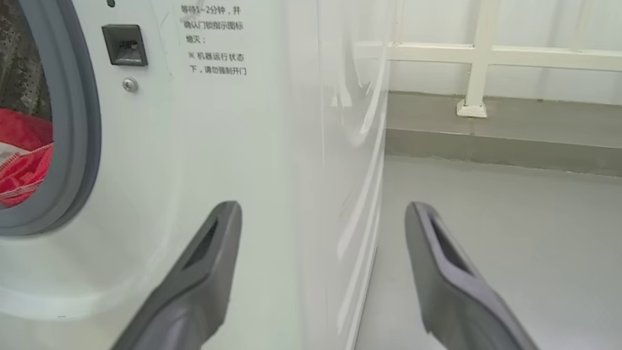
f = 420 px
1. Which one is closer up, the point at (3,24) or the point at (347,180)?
the point at (347,180)
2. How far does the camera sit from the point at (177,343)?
70 mm
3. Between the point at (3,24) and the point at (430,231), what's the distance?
678 mm
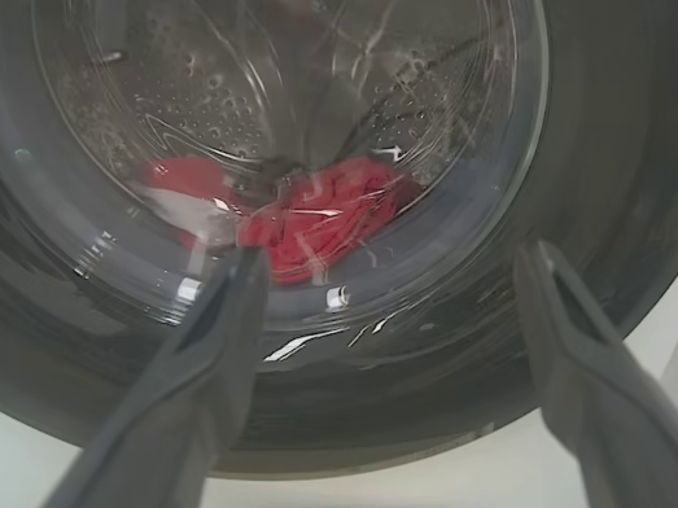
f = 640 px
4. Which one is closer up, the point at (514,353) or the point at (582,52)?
the point at (582,52)
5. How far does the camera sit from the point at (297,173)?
442 mm
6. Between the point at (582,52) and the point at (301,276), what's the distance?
229 mm
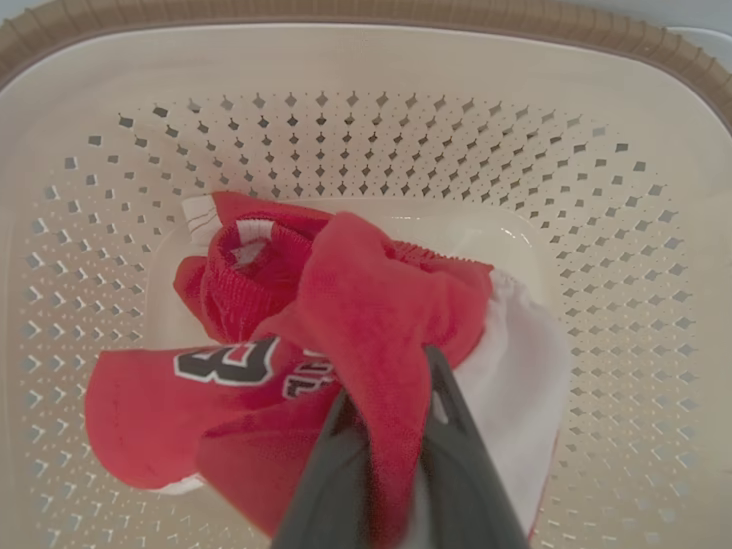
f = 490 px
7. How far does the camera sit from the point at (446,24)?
162 mm
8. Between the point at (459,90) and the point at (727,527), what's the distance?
188 mm
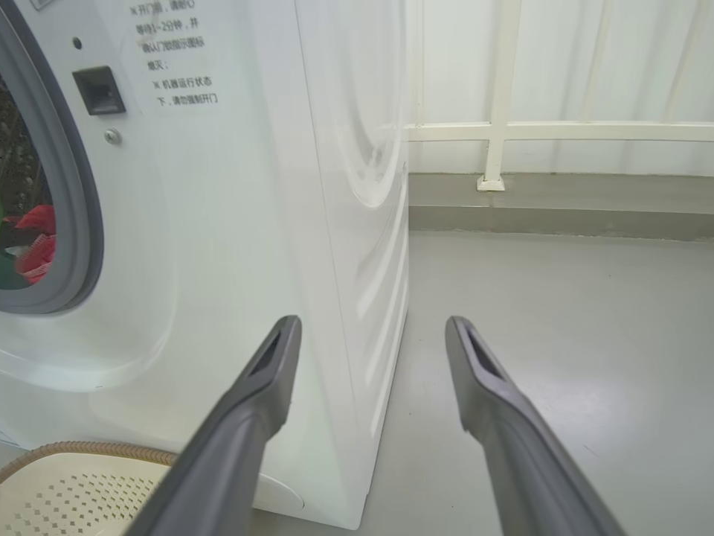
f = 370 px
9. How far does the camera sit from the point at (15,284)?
311 mm
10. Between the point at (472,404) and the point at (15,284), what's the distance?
400 mm
